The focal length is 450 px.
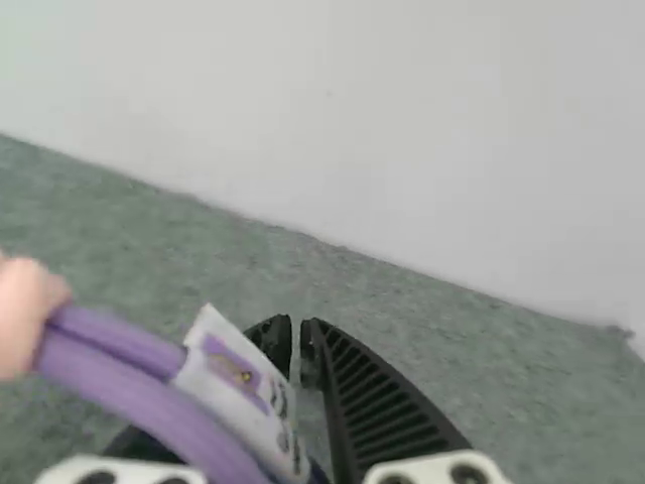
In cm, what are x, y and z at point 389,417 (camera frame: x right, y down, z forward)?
(1.2, 3.6, 9.3)

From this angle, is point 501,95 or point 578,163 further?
point 578,163

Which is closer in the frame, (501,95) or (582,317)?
(501,95)

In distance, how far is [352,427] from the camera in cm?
9.2

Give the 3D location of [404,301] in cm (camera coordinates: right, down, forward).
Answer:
(6.4, 5.2, 40.1)

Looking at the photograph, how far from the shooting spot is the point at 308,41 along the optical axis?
0.31 meters

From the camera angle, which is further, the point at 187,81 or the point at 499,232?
the point at 499,232

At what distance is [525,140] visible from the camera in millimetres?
366

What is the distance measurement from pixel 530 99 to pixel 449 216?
0.387 ft

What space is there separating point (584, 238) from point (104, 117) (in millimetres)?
433

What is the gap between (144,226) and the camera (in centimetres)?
34.1

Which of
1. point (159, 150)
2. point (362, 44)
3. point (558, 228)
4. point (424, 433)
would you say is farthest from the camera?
point (558, 228)

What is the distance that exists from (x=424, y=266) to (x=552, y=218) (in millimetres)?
124

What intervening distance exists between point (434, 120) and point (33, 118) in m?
0.30

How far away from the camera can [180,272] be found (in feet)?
1.07

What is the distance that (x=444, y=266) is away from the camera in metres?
0.45

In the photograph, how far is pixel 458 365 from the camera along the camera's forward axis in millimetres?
377

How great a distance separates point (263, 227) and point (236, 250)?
39 mm

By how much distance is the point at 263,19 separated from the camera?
302 mm

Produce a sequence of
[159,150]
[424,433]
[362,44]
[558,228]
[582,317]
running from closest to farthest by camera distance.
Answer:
[424,433] → [362,44] → [159,150] → [558,228] → [582,317]

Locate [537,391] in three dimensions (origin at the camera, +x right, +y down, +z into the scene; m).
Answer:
(0.178, 0.129, 0.395)

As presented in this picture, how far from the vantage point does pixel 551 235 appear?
0.43 m

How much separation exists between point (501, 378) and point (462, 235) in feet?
0.43
